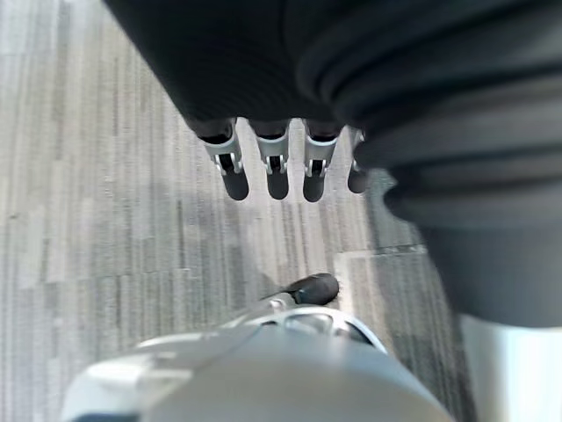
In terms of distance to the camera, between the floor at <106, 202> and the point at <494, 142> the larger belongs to the floor at <106, 202>.
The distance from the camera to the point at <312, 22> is 5.1 centimeters.
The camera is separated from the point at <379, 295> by 56.8 centimeters.
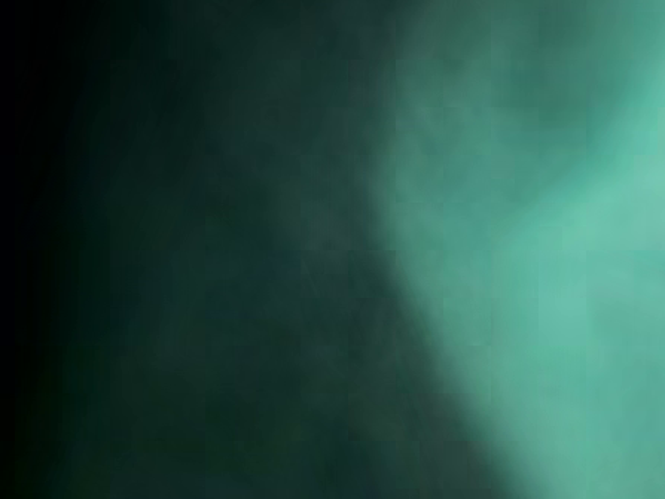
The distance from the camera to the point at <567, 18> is 5.5 centimeters.
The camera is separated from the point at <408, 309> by 5.7 centimeters.
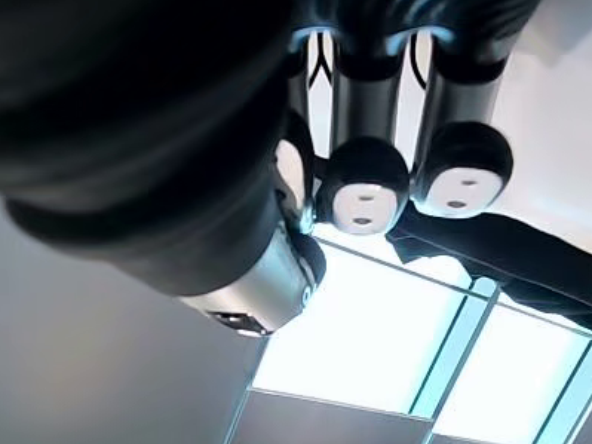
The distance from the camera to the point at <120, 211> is 6.7 centimeters.
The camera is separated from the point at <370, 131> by 11.2 centimeters.
